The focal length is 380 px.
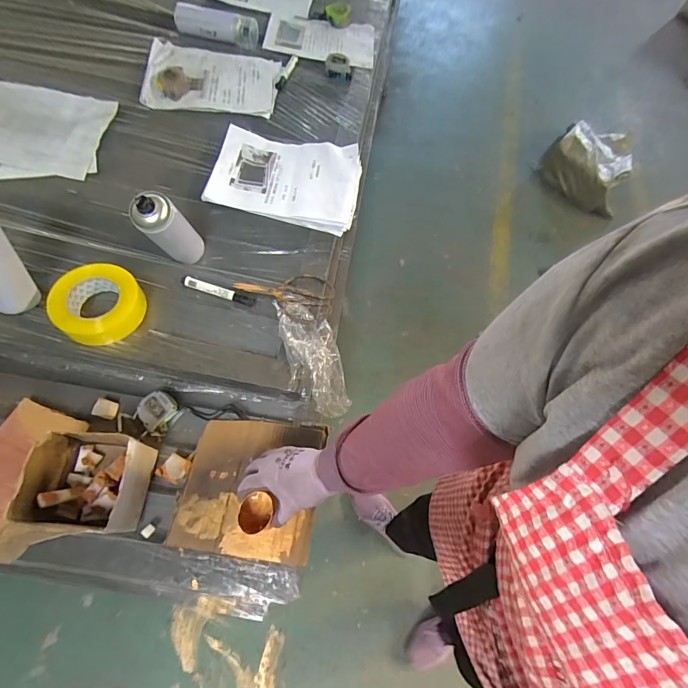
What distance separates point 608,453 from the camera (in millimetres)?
186

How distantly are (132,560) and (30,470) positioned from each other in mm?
202

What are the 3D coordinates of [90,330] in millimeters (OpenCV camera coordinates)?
(-404, -21, 605)

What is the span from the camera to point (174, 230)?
64.1cm

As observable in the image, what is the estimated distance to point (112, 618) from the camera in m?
1.050

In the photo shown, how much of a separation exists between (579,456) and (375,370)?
1254 millimetres

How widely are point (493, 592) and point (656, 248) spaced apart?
385 mm

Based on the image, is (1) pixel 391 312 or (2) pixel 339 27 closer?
(2) pixel 339 27

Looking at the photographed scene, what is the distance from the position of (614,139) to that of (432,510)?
7.539ft

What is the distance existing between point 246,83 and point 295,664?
1532 millimetres

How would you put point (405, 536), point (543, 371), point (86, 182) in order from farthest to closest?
point (405, 536) > point (86, 182) > point (543, 371)

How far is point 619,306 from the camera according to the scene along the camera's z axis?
0.607 ft

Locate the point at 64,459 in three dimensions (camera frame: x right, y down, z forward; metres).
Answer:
(-0.440, 0.182, 0.599)

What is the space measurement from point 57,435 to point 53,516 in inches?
4.74

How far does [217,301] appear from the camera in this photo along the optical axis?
68.1 centimetres

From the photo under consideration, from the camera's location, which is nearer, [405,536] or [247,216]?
[247,216]

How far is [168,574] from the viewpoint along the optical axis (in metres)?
0.593

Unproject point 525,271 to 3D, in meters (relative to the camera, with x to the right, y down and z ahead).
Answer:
(0.836, -0.335, 1.753)

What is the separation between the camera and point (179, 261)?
722 millimetres

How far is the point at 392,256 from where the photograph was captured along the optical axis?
5.437 ft

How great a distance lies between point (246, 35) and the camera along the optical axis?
102.6cm

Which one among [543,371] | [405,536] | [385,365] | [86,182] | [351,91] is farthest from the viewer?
[385,365]

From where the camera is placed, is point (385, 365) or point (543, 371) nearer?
point (543, 371)
